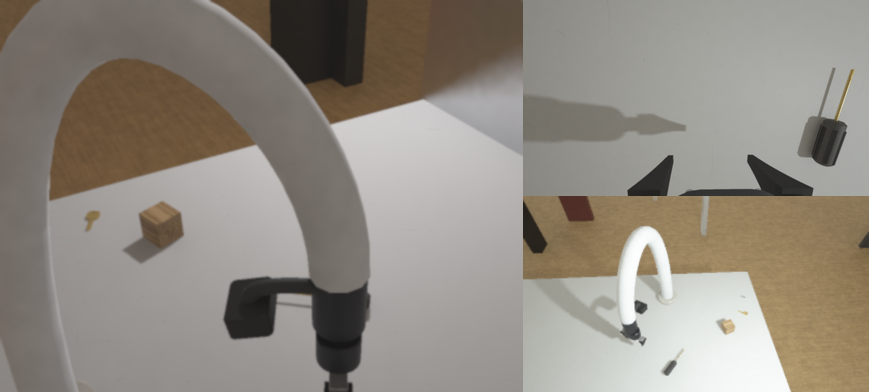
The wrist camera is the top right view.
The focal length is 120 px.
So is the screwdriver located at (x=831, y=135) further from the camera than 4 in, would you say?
Yes.
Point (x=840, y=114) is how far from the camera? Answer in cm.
16.5 cm.
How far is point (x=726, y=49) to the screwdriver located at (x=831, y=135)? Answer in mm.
165 mm.
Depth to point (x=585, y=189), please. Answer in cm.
17.5 cm.
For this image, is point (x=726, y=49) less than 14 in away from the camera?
Yes.
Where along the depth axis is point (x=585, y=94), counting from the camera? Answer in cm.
14.9 cm.
